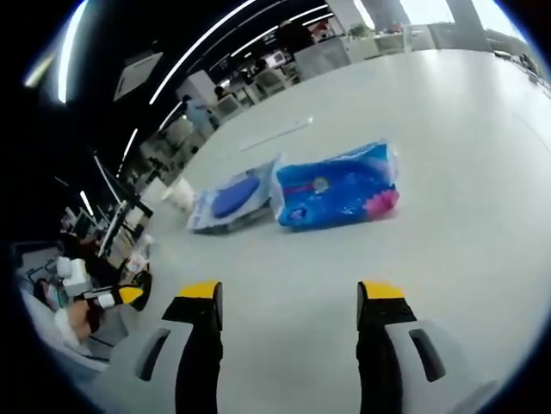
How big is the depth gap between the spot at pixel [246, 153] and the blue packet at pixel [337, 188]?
24.7 cm.
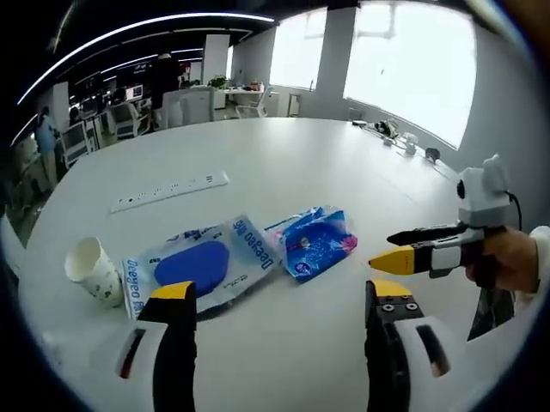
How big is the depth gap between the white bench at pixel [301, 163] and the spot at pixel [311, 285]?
28.3 cm.
